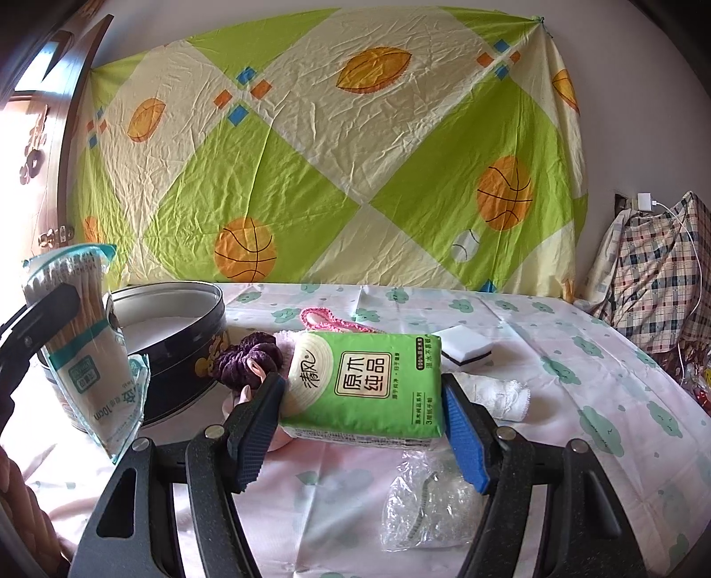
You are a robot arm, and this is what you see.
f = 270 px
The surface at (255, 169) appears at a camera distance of 46.1 cm.
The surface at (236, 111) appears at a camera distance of 41.3 cm.
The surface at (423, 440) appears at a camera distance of 9.5 cm.
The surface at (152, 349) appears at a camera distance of 16.8 cm.
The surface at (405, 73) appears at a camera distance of 38.3 cm.
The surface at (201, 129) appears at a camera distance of 42.4 cm.
